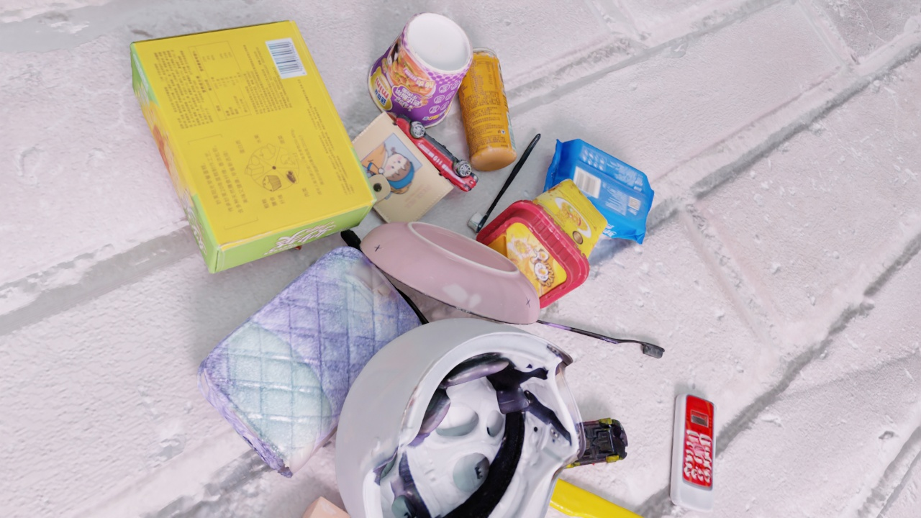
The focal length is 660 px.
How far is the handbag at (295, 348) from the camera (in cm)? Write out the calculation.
Opposite edges: (235, 430), (391, 283)
Actual size across the line of sight ≈ 20.2 cm
Size in pixels = √((391 − 235)² + (430 − 283)²) = 214 px
Distance from the camera = focal length × actual size / size in pixels = 660 × 20.2 / 214 = 62.3 cm
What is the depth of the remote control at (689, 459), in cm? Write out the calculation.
Opposite edges: (694, 395), (691, 509)
Actual size across the line of sight ≈ 13.8 cm
Size in pixels = √((694 − 691)² + (509 − 395)²) = 114 px
Distance from the camera = focal length × actual size / size in pixels = 660 × 13.8 / 114 = 79.9 cm
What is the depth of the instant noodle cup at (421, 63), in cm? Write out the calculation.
Opposite edges: (444, 16), (396, 116)
Actual size across the line of sight ≈ 13.1 cm
Size in pixels = √((444 − 396)² + (116 − 16)²) = 111 px
Distance from the camera = focal length × actual size / size in pixels = 660 × 13.1 / 111 = 77.9 cm
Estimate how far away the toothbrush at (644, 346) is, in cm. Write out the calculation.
Opposite edges: (539, 320), (662, 356)
Actual size across the line of sight ≈ 15.6 cm
Size in pixels = √((662 − 539)² + (356 − 320)²) = 128 px
Distance from the camera = focal length × actual size / size in pixels = 660 × 15.6 / 128 = 80.4 cm
